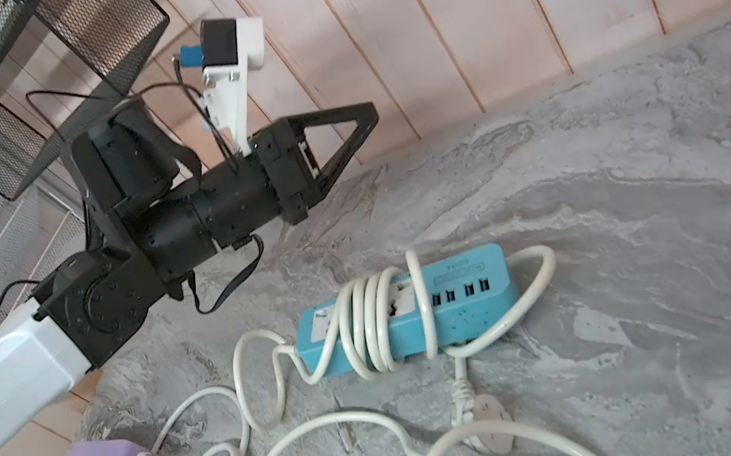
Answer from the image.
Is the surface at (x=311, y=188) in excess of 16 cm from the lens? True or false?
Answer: True
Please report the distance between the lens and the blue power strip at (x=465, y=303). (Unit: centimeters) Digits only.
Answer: 37.1
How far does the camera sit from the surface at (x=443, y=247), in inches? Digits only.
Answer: 18.9
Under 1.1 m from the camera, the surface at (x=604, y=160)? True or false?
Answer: True
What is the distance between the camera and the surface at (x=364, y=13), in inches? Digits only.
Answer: 21.1
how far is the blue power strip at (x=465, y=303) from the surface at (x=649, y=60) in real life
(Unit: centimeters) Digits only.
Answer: 23.6
